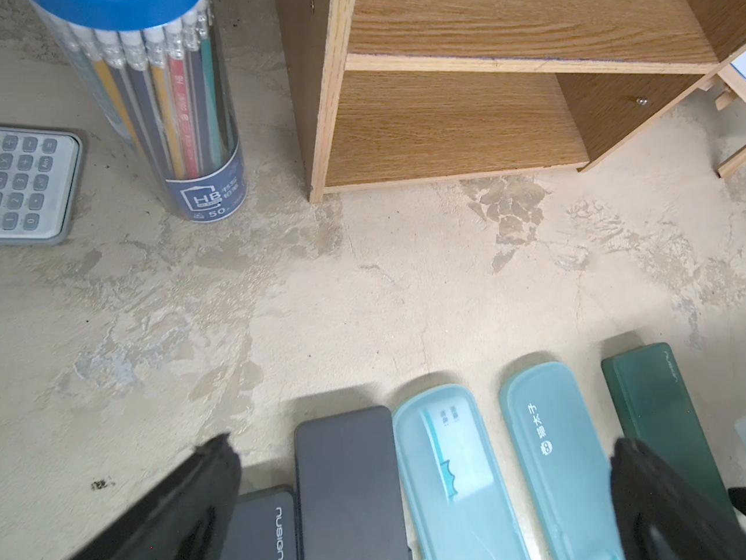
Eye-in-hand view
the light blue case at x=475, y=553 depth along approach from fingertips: 9.3 centimetres
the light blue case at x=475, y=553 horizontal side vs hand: Right
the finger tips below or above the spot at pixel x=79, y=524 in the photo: Above
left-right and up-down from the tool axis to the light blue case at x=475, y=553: 3.3 centimetres right / 23.1 centimetres down
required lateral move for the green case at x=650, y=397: Right
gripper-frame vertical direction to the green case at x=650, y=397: Down
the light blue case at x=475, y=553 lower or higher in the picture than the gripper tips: Lower
